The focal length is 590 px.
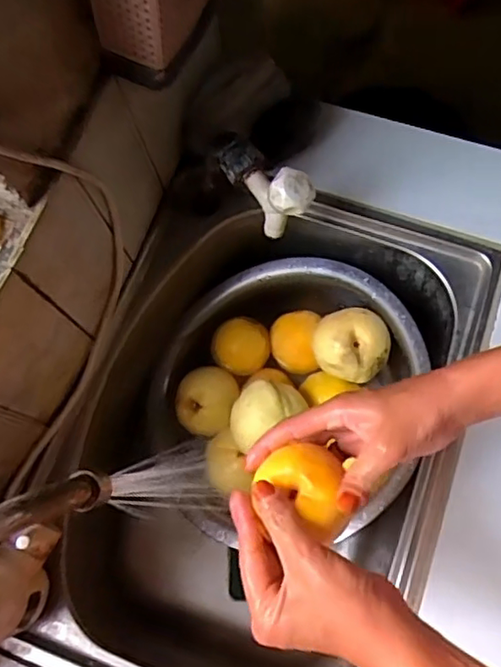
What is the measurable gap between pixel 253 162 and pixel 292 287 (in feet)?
0.707

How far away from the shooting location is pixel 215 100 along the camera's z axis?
67.5cm

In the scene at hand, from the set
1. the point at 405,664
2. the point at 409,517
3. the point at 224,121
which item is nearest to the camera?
the point at 405,664

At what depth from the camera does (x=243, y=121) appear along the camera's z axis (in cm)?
68.0

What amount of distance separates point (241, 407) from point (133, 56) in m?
0.368

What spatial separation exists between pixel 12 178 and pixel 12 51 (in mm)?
90

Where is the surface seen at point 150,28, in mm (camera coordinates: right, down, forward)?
(-74, -228, 434)

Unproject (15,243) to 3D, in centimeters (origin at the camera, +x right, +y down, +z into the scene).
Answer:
(-18.4, -7.1, 47.2)

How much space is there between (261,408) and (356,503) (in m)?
0.243

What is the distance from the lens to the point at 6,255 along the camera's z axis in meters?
0.470

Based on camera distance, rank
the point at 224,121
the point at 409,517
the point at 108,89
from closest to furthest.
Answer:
the point at 108,89, the point at 409,517, the point at 224,121

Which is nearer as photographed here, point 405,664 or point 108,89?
point 405,664

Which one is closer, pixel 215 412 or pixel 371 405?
pixel 371 405

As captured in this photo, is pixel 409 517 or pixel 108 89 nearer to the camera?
pixel 108 89

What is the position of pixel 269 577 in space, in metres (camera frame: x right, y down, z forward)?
(0.013, 0.163, 0.401)

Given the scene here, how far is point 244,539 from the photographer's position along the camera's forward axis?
0.414m

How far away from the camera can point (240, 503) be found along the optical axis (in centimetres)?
42.9

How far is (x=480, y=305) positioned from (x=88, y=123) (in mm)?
443

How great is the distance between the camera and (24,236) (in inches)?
18.43

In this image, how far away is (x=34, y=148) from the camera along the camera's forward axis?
0.439 metres

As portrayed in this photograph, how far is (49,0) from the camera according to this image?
1.355 feet

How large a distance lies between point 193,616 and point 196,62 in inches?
24.92

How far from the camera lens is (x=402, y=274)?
71.7cm
